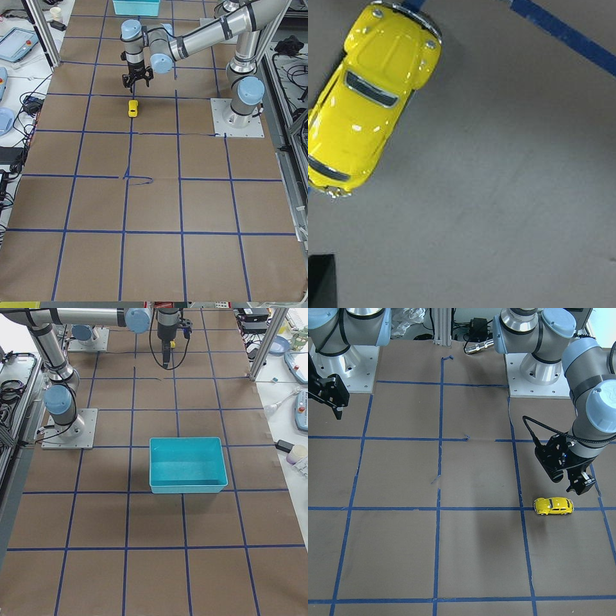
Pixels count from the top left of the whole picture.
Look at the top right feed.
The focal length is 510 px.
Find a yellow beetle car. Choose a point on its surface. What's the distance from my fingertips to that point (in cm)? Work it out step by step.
Where the fingertips would meet: pixel (488, 266), depth ≈ 16.0 cm
Yellow beetle car: pixel (367, 99), depth ≈ 25.7 cm
Ahead = object depth − fingertip depth = 25.7 − 16.0 = 9.7 cm
Right of the fingertips ≈ -5.4 cm
Down from the fingertips ≈ -4.9 cm
Straight-line distance = √(ahead² + right² + down²) = √(9.7² + (-5.4)² + (-4.9)²) = 12.1 cm
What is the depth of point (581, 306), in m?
0.337
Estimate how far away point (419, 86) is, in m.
0.275
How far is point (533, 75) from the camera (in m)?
0.295
